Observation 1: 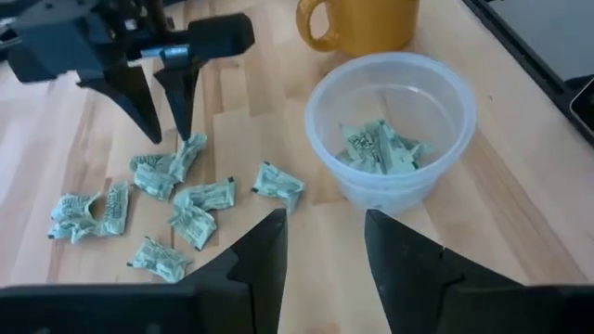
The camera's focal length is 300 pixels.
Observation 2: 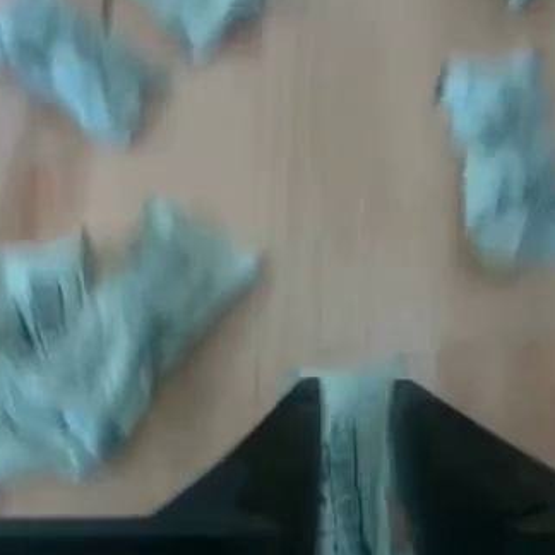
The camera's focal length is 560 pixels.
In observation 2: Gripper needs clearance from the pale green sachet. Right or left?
Right
